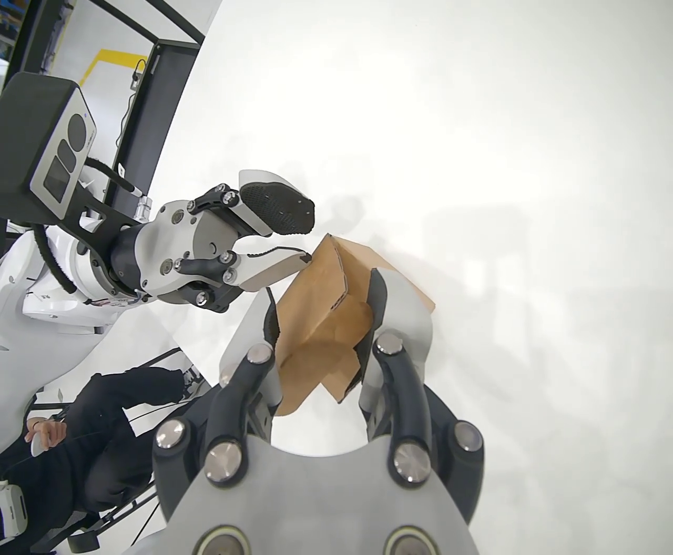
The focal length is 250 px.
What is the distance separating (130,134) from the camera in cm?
80.1

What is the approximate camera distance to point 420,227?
0.737 ft

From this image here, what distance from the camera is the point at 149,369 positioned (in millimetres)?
912

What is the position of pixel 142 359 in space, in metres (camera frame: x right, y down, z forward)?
(-0.983, 0.447, 1.375)

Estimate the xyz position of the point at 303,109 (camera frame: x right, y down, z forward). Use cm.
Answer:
(-2.4, -19.2, 28.4)

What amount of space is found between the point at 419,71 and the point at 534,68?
0.095 m

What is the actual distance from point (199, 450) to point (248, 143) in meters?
0.340

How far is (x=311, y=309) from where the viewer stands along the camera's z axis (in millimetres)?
128

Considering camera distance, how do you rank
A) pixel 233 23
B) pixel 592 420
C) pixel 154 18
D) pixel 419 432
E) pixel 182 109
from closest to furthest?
pixel 419 432
pixel 592 420
pixel 233 23
pixel 182 109
pixel 154 18

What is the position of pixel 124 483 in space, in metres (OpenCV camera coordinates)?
(-0.558, 0.580, 0.680)

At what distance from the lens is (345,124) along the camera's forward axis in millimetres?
260

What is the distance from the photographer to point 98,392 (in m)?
0.740

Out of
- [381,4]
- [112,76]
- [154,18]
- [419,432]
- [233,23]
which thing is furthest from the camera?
[112,76]

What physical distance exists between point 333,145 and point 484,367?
0.254 metres

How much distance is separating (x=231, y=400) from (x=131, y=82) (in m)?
2.199

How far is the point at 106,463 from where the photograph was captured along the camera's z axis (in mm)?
688

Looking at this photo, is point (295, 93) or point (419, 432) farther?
point (295, 93)

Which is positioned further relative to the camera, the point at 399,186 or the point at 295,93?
the point at 295,93

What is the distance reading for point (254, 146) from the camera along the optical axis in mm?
317

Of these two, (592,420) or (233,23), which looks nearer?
(592,420)

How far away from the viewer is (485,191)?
0.200 m

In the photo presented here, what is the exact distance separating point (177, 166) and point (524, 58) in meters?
0.441

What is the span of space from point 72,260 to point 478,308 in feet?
1.074
